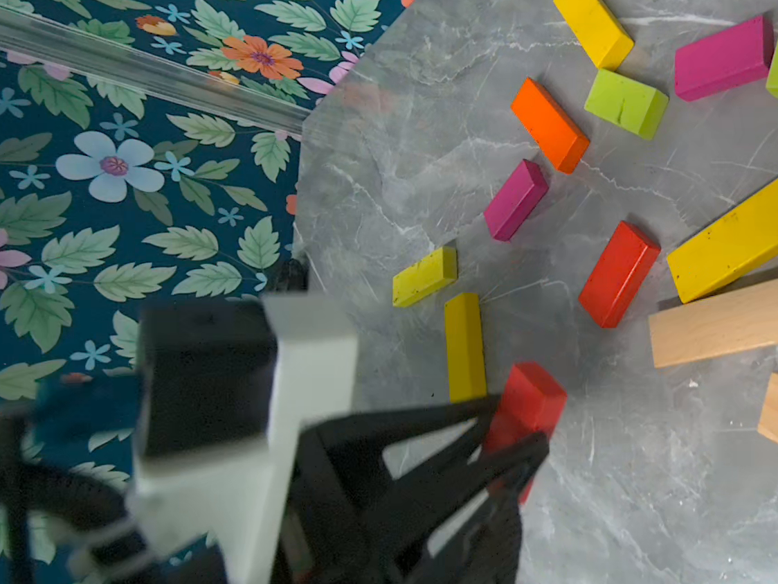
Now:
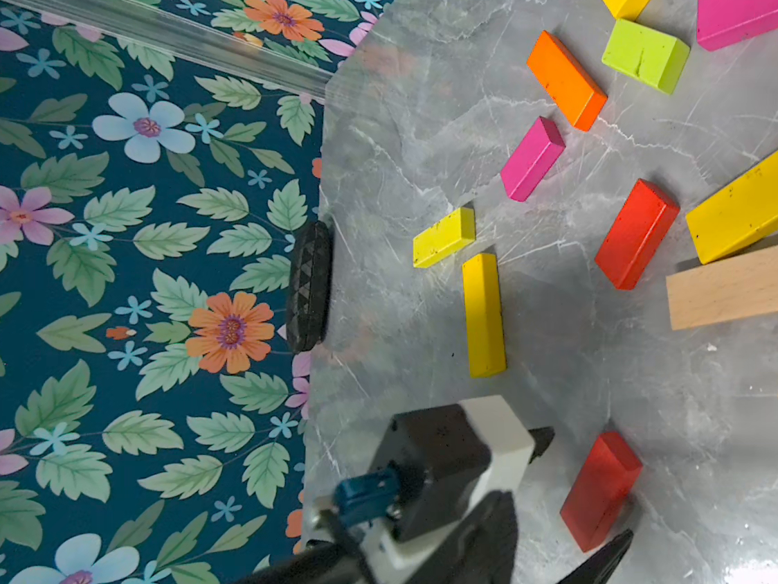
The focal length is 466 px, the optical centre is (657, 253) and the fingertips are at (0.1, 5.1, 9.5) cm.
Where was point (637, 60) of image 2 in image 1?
[619, 108]
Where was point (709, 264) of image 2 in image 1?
[690, 303]
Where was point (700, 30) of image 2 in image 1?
[678, 82]
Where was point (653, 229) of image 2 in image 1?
[636, 269]
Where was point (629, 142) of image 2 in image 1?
[611, 185]
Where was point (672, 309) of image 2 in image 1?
[654, 347]
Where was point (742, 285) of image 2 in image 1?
[721, 323]
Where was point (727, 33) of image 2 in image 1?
[703, 86]
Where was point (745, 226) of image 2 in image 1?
[724, 267]
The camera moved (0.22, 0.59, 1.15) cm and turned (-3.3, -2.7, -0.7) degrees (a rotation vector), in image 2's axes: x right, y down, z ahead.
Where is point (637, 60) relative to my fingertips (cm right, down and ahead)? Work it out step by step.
Same point in image 1: (619, 108)
Lens distortion: small, but non-square pixels can throw off triangulation
Depth by eye ~ 29.6 cm
Right of the camera ~ -1.3 cm
Down from the camera ~ -11.4 cm
From the fingertips = (right, down, depth) - fingertips = (-1.3, -11.4, 29.6) - (0.1, 5.1, 9.5) = (-1.4, -16.5, 20.1) cm
Between the fingers? no
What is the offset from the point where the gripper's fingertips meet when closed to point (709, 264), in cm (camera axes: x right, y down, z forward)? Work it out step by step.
Same point in image 1: (690, 303)
Lens distortion: small, but non-square pixels can throw off triangulation
Depth by eye ~ 25.3 cm
Right of the camera = (x - centre x) * depth / focal length = (709 - 657) * 25.3 / 466 = 2.8 cm
Down from the camera = (y - centre y) * depth / focal length = (264 - 253) * 25.3 / 466 = 0.6 cm
From the fingertips = (right, down, depth) - fingertips = (2.8, 0.6, 25.3) - (0.1, 5.1, 9.5) = (2.7, -4.5, 15.8) cm
Between the fingers? no
